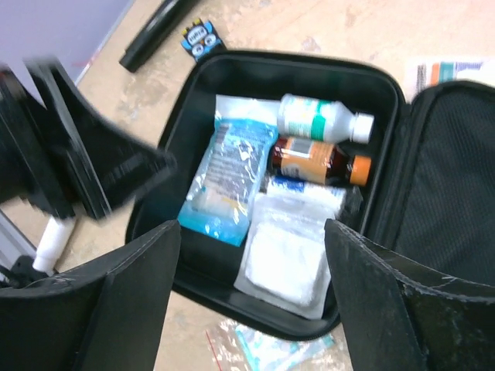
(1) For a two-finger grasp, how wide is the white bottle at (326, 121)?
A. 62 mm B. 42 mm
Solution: B. 42 mm
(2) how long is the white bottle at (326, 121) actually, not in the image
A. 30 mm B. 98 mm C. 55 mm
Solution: B. 98 mm
